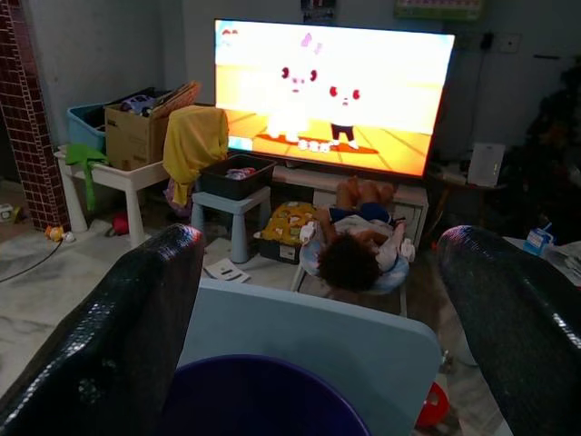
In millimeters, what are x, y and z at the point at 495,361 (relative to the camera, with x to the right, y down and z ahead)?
(44, 31, 78)

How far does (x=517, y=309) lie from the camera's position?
0.070 meters

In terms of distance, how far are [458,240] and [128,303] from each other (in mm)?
78

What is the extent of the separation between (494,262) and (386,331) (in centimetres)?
40.0

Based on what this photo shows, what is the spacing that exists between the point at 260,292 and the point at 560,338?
0.431 m

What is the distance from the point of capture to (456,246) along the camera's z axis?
94 millimetres

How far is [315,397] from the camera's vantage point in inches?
16.55

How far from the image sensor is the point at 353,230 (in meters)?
1.389

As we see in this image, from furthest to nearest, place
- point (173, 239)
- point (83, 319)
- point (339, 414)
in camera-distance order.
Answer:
1. point (339, 414)
2. point (173, 239)
3. point (83, 319)

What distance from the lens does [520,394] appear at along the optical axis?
7.1 cm

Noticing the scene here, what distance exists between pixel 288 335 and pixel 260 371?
0.061 meters

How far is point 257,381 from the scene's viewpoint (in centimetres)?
44.1

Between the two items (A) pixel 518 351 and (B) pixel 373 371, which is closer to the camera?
(A) pixel 518 351

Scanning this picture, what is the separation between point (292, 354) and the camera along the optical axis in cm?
48.4

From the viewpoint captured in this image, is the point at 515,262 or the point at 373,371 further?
the point at 373,371

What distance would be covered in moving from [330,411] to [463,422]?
0.814m

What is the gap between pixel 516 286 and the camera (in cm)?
7.1

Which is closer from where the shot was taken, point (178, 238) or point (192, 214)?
point (178, 238)

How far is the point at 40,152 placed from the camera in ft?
5.211

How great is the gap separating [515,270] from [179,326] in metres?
0.073

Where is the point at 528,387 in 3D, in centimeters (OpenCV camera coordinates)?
(4.4, 3.2, 6.8)

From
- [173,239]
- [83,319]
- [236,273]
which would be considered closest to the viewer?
[83,319]

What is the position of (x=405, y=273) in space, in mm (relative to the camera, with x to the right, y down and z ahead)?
(368, 190, 1174)
